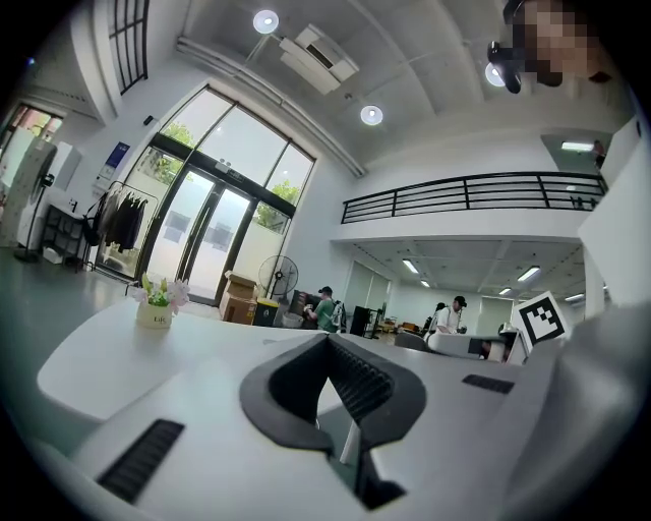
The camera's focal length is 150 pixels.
Input: distance from camera to the spot at (238, 294)? No need to be exact.
Output: About 2.5 m from the camera.
Input: Assess if the spot at (350, 186) is at a larger distance from the camera than the spot at (324, 289).
Output: yes
Input: How far off is the spot at (282, 220) from whoever took this picture? No need to be exact.
Output: 3.5 m from the camera.
